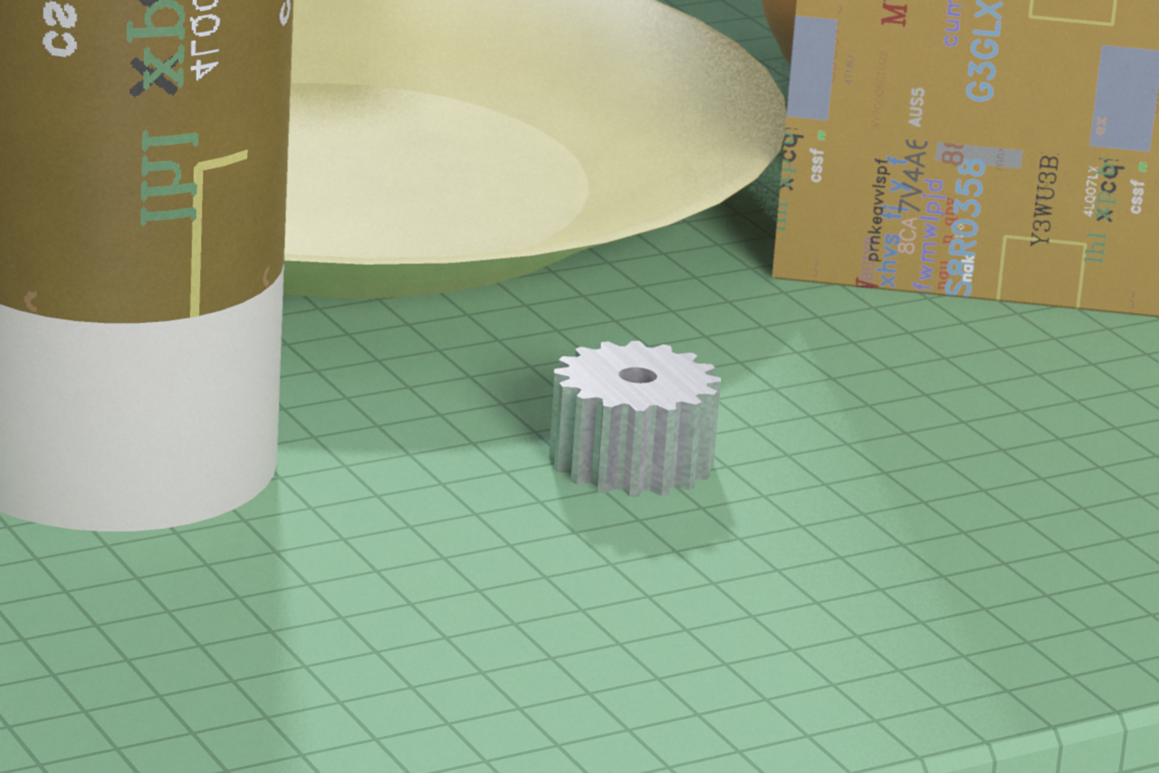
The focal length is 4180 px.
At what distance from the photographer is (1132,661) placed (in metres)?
0.713

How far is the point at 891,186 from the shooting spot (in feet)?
2.764

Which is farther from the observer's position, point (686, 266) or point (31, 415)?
point (686, 266)

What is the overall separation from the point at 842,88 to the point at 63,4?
0.650ft

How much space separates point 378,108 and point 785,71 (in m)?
0.105

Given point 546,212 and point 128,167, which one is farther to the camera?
point 546,212

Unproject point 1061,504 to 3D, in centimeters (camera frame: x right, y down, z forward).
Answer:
(8.8, 2.2, 76.7)

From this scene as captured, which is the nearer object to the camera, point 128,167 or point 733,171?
point 128,167

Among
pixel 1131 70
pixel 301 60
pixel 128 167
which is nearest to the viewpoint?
pixel 128 167

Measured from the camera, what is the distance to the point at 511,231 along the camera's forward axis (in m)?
0.858

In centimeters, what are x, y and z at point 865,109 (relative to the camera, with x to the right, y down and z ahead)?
(5.7, -5.6, 83.6)

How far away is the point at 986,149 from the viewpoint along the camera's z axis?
837mm

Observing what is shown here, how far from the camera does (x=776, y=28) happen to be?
92.9cm

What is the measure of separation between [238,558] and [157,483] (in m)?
0.020

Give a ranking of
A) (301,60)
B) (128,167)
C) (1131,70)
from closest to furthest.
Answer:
(128,167)
(1131,70)
(301,60)

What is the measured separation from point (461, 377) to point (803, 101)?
0.094 meters

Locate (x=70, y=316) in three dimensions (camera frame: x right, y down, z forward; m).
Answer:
(-0.087, -0.012, 0.716)

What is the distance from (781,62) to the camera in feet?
3.188

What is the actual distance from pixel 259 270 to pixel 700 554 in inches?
3.64

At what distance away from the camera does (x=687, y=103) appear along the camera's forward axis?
89.9 centimetres

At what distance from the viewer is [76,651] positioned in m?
0.693

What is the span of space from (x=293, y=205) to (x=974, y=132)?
14.1 centimetres

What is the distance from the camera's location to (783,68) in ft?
3.175
